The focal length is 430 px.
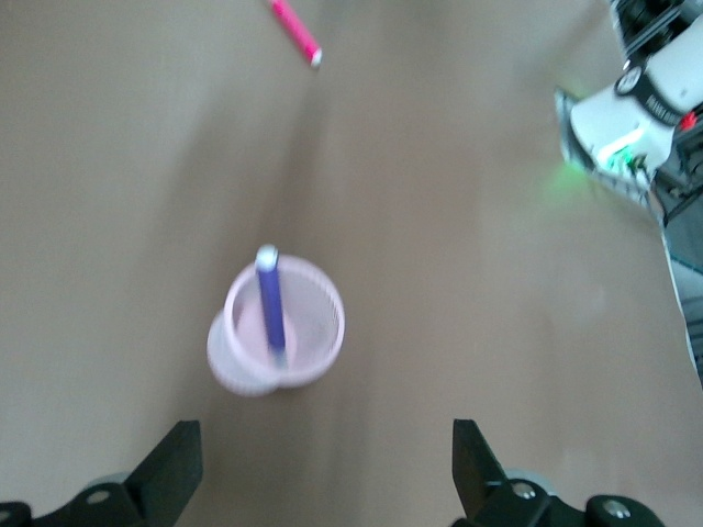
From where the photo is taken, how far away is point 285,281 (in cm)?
34.4

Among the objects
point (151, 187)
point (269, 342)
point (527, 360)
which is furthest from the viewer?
point (527, 360)

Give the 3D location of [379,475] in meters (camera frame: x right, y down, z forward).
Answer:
(0.023, 0.194, 0.395)

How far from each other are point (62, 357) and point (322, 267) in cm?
23.9

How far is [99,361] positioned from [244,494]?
0.511ft

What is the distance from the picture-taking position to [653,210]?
840 millimetres

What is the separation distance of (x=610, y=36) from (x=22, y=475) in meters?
1.41

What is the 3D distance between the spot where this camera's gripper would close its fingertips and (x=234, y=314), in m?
0.17

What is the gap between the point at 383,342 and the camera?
1.480ft

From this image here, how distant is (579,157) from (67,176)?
0.80m

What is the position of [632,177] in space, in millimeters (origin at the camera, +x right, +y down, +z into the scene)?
(549, -180, 835)

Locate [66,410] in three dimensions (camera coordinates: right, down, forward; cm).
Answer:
(-21.1, 10.4, 30.9)

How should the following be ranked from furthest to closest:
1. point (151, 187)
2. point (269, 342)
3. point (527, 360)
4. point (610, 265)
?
point (610, 265)
point (527, 360)
point (151, 187)
point (269, 342)

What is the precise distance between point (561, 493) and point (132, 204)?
0.55 m

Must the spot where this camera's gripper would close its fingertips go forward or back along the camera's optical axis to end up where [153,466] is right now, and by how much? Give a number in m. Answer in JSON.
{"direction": "back", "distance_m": 0.046}

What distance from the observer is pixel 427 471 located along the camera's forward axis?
1.370 feet

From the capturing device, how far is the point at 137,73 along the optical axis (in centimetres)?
43.9

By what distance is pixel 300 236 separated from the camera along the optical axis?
1.487 ft

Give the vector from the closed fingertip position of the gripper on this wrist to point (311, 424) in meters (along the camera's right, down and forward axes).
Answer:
(-0.029, 0.079, 0.220)

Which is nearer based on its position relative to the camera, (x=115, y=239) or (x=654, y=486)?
(x=115, y=239)

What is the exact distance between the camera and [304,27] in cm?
58.0

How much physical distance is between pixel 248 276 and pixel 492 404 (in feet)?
1.08

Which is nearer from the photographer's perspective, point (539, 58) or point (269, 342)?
point (269, 342)

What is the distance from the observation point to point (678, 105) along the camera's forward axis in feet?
2.30

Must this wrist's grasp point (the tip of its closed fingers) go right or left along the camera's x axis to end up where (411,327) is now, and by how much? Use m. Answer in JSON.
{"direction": "right", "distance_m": 0.073}

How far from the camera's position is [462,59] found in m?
0.73

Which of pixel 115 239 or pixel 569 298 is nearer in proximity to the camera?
pixel 115 239
